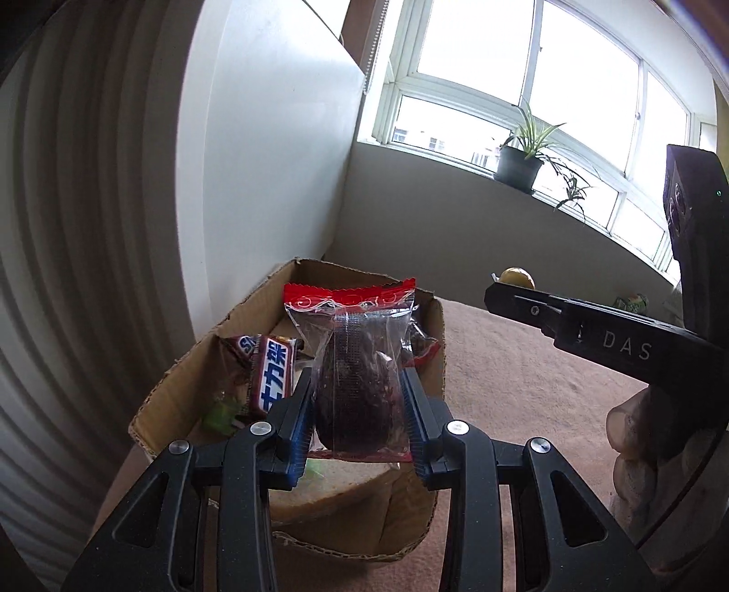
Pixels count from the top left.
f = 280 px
(1) In terms of distance to the camera, which is greater: the spot at pixel (598, 300) or the potted plant at (520, 164)?
Solution: spot at pixel (598, 300)
(2) How much deeper does the spot at pixel (424, 377) sit in the image than the spot at pixel (410, 500)? Use cm. Round it. Number only.
Solution: 9
(3) Tell me: the open cardboard box at (182, 387) or the spot at pixel (178, 293), which is nearer the camera?
Solution: open cardboard box at (182, 387)
(4) how far away is the spot at pixel (220, 309) from the camera in this shot
Use cm. Round it. Number only.
Solution: 28
(5) Tell me by how much the spot at pixel (424, 185) is farther from the camera than the spot at pixel (411, 515). Use cm. Round it. Number only.
Solution: 60
(6) Give me the direct distance from the potted plant at (520, 164) to the open cardboard box at (182, 387). Use cm. Round it. Number only.
Solution: 88
